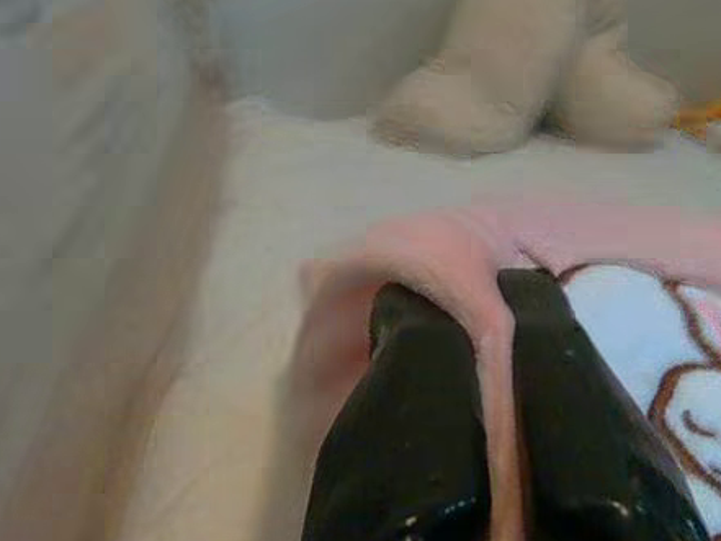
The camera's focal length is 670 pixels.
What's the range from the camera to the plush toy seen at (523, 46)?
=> 96.5 cm
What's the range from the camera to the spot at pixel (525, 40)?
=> 96.4 cm
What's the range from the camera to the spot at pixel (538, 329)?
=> 7.4 cm
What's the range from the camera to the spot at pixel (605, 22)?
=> 101.7 cm
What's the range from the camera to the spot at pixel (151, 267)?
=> 54.8 cm
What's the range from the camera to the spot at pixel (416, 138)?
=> 95.2 cm
